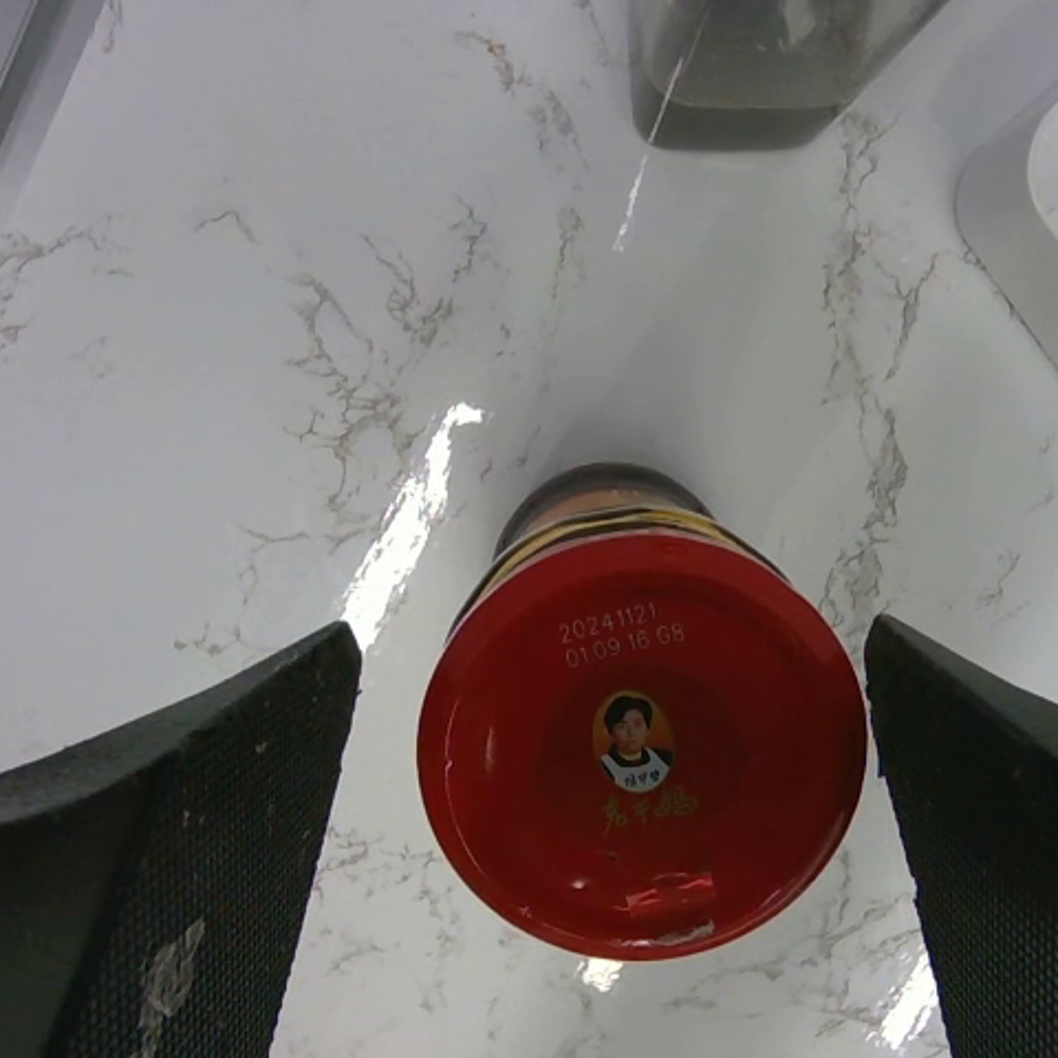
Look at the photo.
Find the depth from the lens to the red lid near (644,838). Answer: around 12.5 centimeters
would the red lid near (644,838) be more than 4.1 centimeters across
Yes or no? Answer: yes
